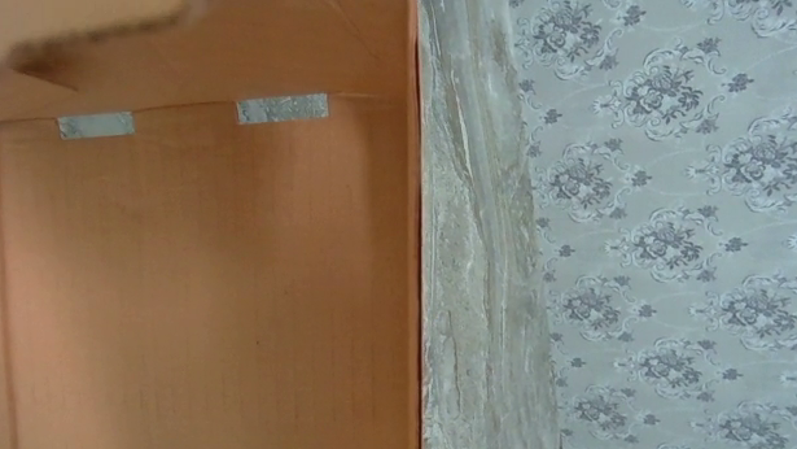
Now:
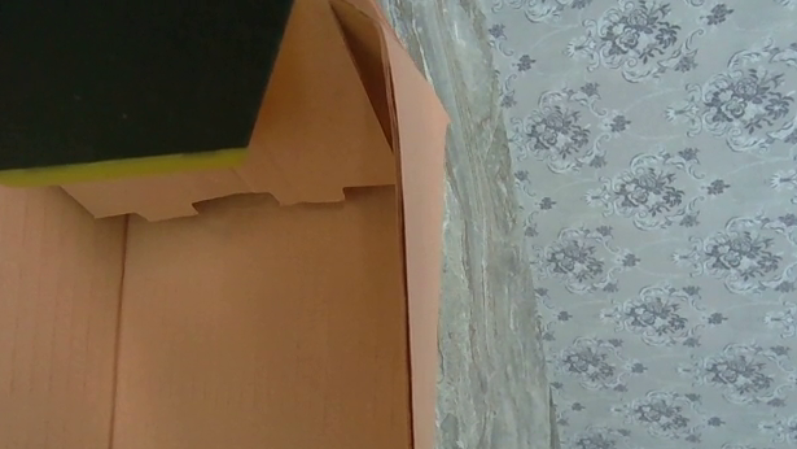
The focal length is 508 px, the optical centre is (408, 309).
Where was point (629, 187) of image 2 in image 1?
[647, 240]
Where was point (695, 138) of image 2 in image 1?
[714, 196]
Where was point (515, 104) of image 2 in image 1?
[540, 154]
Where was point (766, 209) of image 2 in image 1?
[783, 269]
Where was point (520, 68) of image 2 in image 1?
[546, 120]
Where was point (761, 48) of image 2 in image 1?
[780, 116]
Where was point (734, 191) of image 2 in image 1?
[751, 249]
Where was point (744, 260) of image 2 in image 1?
[760, 317]
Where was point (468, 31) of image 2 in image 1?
[500, 84]
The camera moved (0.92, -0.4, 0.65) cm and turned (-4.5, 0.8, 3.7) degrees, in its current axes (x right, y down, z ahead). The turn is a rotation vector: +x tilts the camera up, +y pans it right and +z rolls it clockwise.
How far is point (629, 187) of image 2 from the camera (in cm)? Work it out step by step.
Match in image 1: (647, 240)
Lens distortion: small
With the camera's turn undone = (647, 240) rotated by (4.5, -0.8, -3.7) degrees = (636, 184)
Parallax in x = 636 - 629 = 7 px, too small to triangulate
Depth ~ 40.7 cm
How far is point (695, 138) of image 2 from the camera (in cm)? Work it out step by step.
Match in image 1: (714, 196)
Lens distortion: small
With the camera's turn undone = (714, 196) rotated by (4.5, -0.8, -3.7) degrees = (702, 135)
Parallax in x = 702 - 695 = 7 px, too small to triangulate
Depth ~ 36.8 cm
